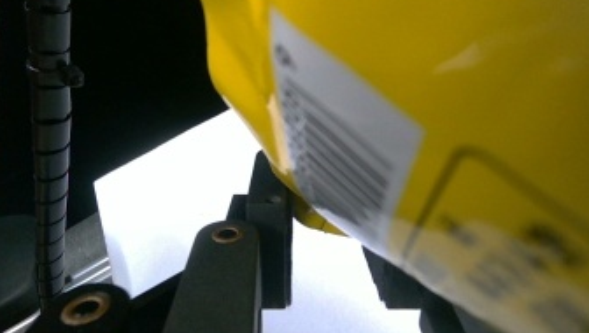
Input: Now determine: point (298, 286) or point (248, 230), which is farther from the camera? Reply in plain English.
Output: Point (298, 286) sits farther back.
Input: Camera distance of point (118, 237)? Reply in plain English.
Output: 0.305 m from the camera.
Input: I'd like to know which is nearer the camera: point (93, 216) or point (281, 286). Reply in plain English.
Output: Point (281, 286) is nearer the lens.
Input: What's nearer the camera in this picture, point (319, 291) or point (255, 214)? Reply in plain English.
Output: Point (255, 214) is nearer the lens.
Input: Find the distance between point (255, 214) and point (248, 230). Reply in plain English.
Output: Best guess: 0.008 m.
